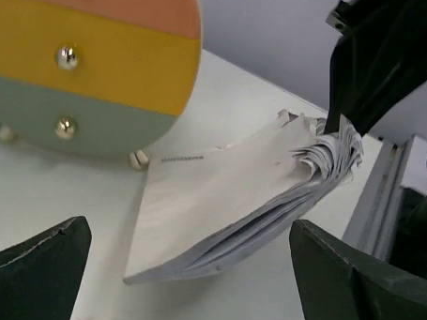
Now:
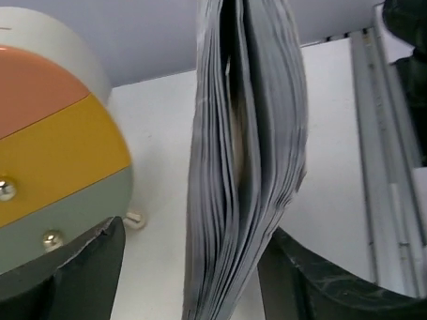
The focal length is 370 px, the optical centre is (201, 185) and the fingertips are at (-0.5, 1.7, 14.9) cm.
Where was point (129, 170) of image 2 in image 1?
[172, 119]
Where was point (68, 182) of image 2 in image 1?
[120, 93]
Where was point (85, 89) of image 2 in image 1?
[198, 34]
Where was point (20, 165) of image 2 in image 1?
[94, 48]
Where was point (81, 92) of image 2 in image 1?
[192, 33]
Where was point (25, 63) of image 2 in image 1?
out of view
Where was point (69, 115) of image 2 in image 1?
[169, 44]
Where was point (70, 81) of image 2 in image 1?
[194, 19]
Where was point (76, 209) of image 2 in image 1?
[106, 118]
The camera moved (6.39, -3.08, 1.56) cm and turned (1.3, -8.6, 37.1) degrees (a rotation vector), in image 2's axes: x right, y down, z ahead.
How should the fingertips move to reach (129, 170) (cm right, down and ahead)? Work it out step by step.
In image 1: (172, 119)
Lens distortion: small
Corrected for the turn = (172, 119) rotated by (-1.3, 8.6, -37.1) degrees = (193, 141)
Disparity in x = 193 - 129 = 64 px
Pixels from centre = 193 - 201 = -8 px
Depth = (focal length × move right - pixels from centre × move ahead) / disparity = (370 × 6.39 - (-8) × 1.56) / 64 = (2364.3 - (-12.48)) / 64 = 2376.78 / 64 = 37.1 cm
Right of the camera = (x - centre x) × depth / focal length = (129 - 201) × 37.1 / 370 = -7.2 cm
Down from the camera = (y - centre y) × depth / focal length = (170 - 185) × 37.1 / 370 = -1.5 cm
Offset = (right, down, depth) - fingertips = (-7.2, -1.5, 37.1) - (-0.5, 1.7, 14.9) = (-6.7, -3.2, 22.2) cm
Would closing now pinch that exact spot? no
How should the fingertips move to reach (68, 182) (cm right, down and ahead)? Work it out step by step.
In image 1: (120, 93)
Lens distortion: small
Corrected for the turn = (120, 93) rotated by (-1.3, 8.6, -37.1) degrees = (138, 152)
Disparity in x = 138 - 68 = 70 px
Pixels from centre = 138 - 201 = -63 px
Depth = (focal length × move right - pixels from centre × move ahead) / disparity = (370 × 6.39 - (-63) × 1.56) / 70 = (2364.3 - (-98.28)) / 70 = 2462.58 / 70 = 35.2 cm
Right of the camera = (x - centre x) × depth / focal length = (68 - 201) × 35.2 / 370 = -12.7 cm
Down from the camera = (y - centre y) × depth / focal length = (182 - 185) × 35.2 / 370 = -0.3 cm
Offset = (right, down, depth) - fingertips = (-12.7, -0.3, 35.2) - (-0.5, 1.7, 14.9) = (-12.2, -2.0, 20.3) cm
Would closing now pinch that exact spot? no
